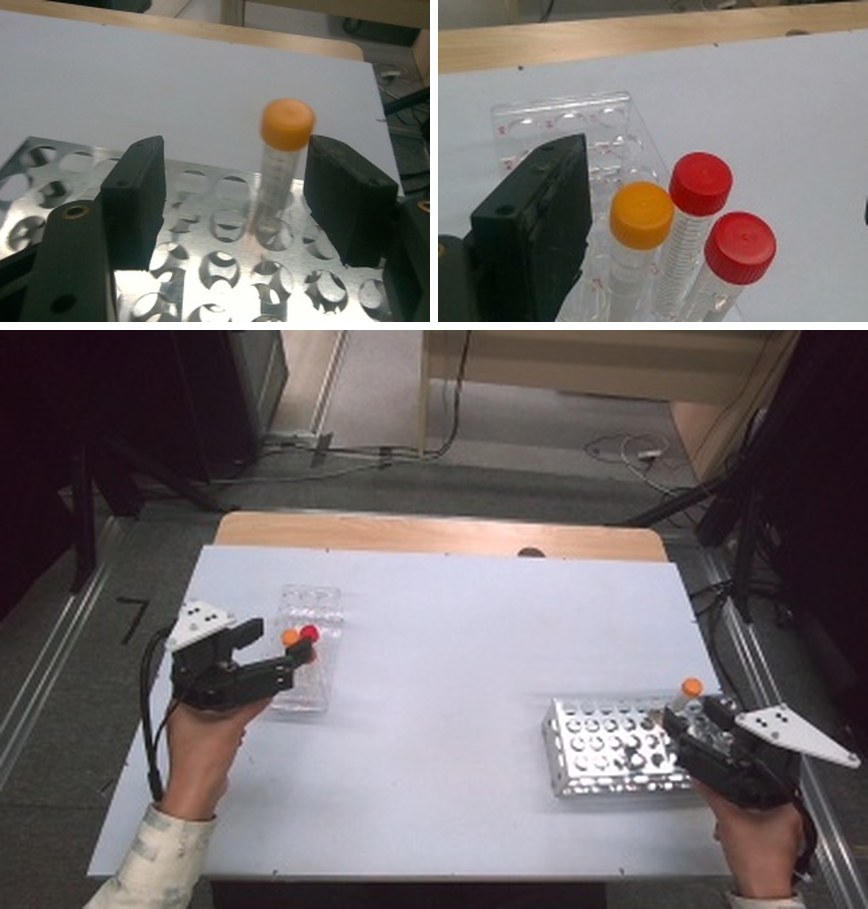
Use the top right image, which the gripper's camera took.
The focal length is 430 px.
* **range the spot at pixel (866, 246) to the orange-capped tube located at (640, 215):** 221 mm
* **depth of the spot at pixel (472, 102):** 341 mm
* **deeper object, the orange-capped tube located at (640, 215) vs the spot at pixel (640, 32):** The spot at pixel (640, 32)
* **the spot at pixel (866, 246) camera range:** 289 mm
